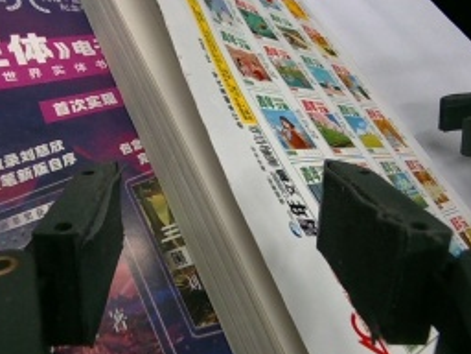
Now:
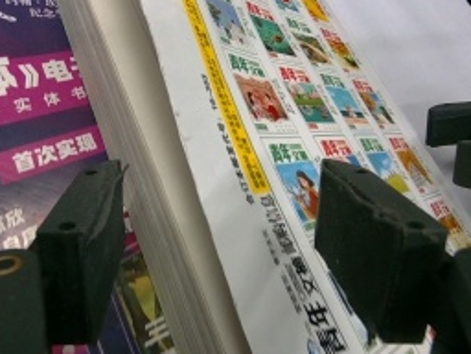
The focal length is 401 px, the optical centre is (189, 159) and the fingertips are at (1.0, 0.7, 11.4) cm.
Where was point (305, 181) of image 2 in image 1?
[287, 123]
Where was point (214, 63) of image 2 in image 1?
[208, 33]
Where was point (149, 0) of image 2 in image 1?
out of view
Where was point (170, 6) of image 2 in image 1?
out of view
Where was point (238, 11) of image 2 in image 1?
[227, 3]
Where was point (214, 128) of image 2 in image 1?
[209, 74]
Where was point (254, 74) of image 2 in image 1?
[242, 47]
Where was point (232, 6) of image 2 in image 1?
out of view
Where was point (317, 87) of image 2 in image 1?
[297, 64]
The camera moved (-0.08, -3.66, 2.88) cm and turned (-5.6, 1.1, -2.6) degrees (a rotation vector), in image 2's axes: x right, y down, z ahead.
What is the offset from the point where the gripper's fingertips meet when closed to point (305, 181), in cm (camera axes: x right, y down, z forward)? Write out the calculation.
In image 1: (287, 123)
Lens distortion: small
Without the rotation = (287, 123) rotated by (5.6, -1.1, 2.6) degrees = (283, 88)
Parallax in y = 88 - 181 = -93 px
Pixels from centre = 88 - 159 = -71 px
Depth = (focal length * move down - pixels from centre * move ahead) / parallax = (401 * (-3.66) - (-71) * 2.88) / (-93) = (-1467.66 - (-204.48)) / (-93) = -1263.18 / (-93) = 13.6 cm
Right of the camera = (x - centre x) * depth / focal length = (305 - 189) * 13.6 / 401 = 3.9 cm
Down from the camera = (y - centre y) * depth / focal length = (181 - 159) * 13.6 / 401 = 0.7 cm
Offset = (right, down, depth) - fingertips = (3.9, 0.7, 13.6) - (1.0, 0.7, 11.4) = (2.9, 0.0, 2.2) cm
Between the fingers? no
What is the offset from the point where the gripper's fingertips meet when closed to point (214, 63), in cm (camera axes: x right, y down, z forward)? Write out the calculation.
In image 1: (208, 33)
Lens distortion: small
Without the rotation = (208, 33) rotated by (5.6, -1.1, 2.6) degrees = (208, -11)
Parallax in y = -11 - 63 = -74 px
Pixels from centre = -11 - 159 = -170 px
Depth = (focal length * move down - pixels from centre * move ahead) / parallax = (401 * (-3.66) - (-170) * 2.88) / (-74) = (-1467.66 - (-489.6)) / (-74) = -978.06 / (-74) = 13.2 cm
Right of the camera = (x - centre x) * depth / focal length = (214 - 189) * 13.2 / 401 = 0.8 cm
Down from the camera = (y - centre y) * depth / focal length = (63 - 159) * 13.2 / 401 = -3.2 cm
Offset = (right, down, depth) - fingertips = (0.8, -3.2, 13.2) - (1.0, 0.7, 11.4) = (-0.2, -3.9, 1.8) cm
Between the fingers? no
